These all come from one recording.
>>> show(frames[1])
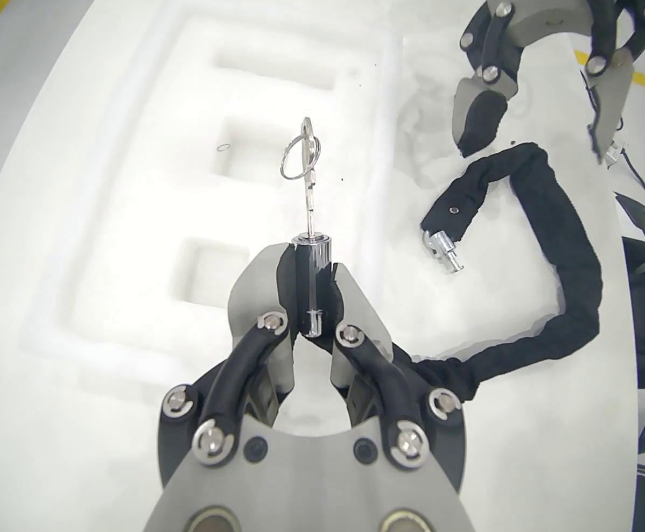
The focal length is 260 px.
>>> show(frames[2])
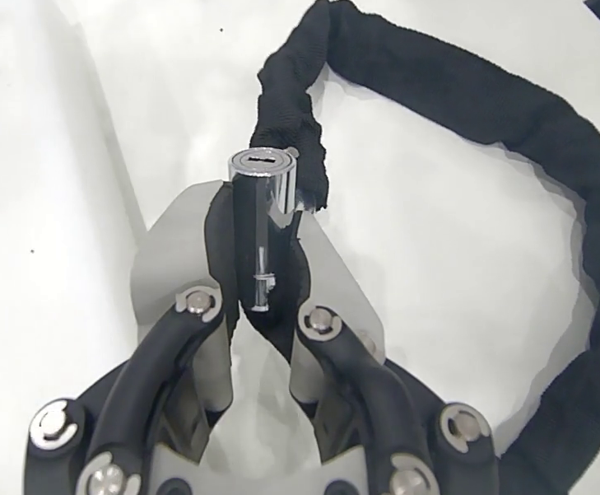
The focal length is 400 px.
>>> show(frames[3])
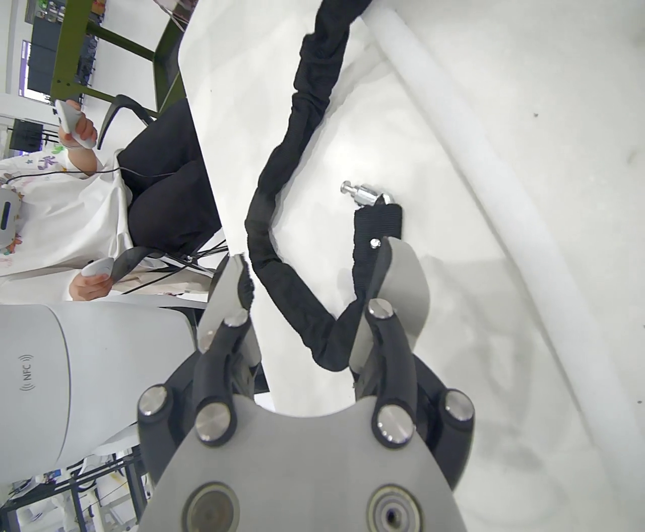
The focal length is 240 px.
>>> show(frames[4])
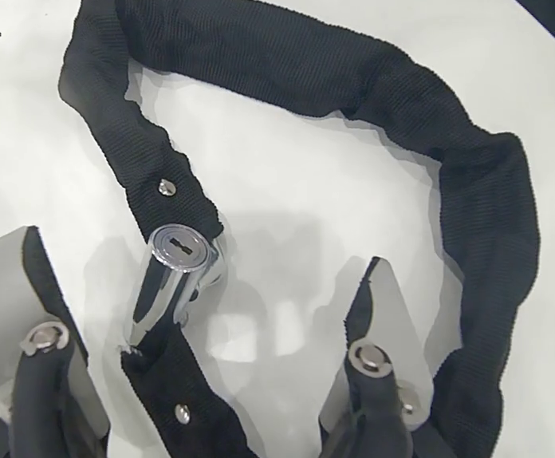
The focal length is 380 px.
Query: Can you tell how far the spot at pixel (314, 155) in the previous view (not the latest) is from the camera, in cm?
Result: Its depth is about 22.1 cm.
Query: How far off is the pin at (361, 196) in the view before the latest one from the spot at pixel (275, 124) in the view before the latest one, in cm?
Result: 14.3 cm or so.
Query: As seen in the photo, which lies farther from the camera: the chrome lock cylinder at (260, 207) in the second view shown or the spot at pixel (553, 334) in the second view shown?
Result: The spot at pixel (553, 334) in the second view shown is further away.
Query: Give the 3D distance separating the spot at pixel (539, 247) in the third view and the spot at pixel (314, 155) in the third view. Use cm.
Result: My estimate is 18.2 cm.
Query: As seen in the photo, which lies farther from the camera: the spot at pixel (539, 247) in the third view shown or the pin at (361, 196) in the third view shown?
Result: The pin at (361, 196) in the third view shown, I'd say.
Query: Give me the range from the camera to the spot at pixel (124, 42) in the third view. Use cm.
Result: Approximately 82.4 cm.
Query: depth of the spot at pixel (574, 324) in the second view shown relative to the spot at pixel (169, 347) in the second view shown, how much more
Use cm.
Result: Around 9.4 cm, I think.
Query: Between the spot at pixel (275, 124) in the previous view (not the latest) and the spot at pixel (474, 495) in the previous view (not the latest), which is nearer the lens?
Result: Looks like the spot at pixel (474, 495) in the previous view (not the latest).
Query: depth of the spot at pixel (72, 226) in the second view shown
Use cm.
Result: 15.1 cm or so.
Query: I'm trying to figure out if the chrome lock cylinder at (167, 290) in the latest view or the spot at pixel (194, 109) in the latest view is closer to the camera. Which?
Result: The nearer one is the chrome lock cylinder at (167, 290) in the latest view.
